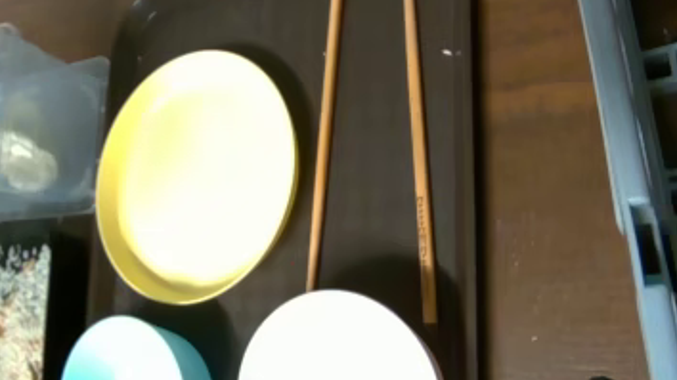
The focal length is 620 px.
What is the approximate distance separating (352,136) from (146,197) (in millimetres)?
177

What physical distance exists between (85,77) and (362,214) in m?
0.292

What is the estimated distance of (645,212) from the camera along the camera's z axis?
0.780 feet

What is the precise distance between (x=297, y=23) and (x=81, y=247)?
9.93 inches

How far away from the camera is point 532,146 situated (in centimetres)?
35.2

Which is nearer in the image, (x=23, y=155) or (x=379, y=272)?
(x=379, y=272)

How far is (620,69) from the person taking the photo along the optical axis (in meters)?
0.244

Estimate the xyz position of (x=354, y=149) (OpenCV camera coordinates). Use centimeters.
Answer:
(0.9, -2.5, 39.8)

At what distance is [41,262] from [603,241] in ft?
1.438

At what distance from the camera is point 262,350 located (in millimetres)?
353

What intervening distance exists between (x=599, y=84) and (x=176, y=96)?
12.27 inches

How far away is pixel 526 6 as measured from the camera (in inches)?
14.51

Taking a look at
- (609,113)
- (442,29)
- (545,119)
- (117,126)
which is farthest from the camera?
(117,126)

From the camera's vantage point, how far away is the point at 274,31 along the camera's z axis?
17.53 inches

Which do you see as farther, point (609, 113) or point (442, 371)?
point (442, 371)

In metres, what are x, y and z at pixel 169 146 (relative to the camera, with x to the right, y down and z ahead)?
(-0.131, -0.034, 0.468)

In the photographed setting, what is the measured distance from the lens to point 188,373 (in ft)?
1.258

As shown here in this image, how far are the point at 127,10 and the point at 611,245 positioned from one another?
40.5cm

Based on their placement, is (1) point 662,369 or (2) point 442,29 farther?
(2) point 442,29

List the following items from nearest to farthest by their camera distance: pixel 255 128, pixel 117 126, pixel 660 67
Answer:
pixel 660 67 → pixel 255 128 → pixel 117 126

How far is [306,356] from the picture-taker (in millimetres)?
364

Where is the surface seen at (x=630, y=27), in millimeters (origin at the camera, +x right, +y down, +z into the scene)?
(124, -70, 287)

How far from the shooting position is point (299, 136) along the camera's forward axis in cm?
41.9
